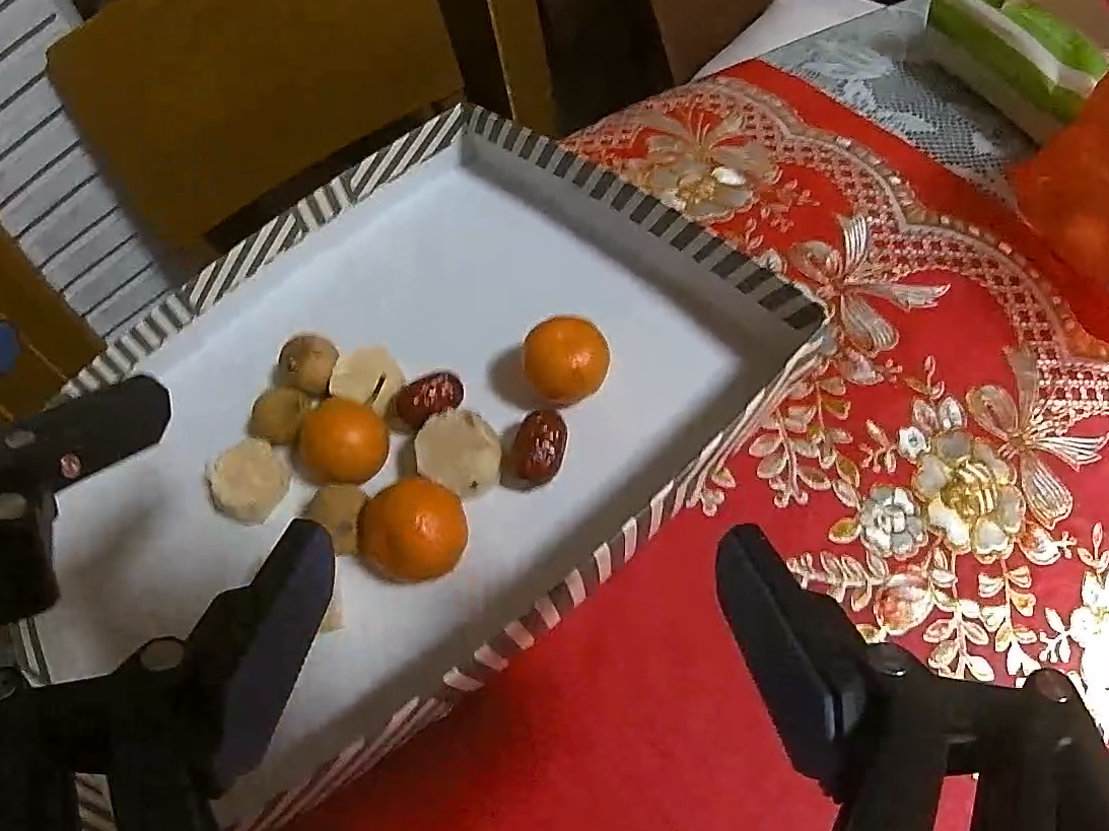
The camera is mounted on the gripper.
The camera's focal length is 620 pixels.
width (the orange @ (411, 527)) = 35 millimetres
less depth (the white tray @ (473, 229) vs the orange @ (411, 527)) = the orange
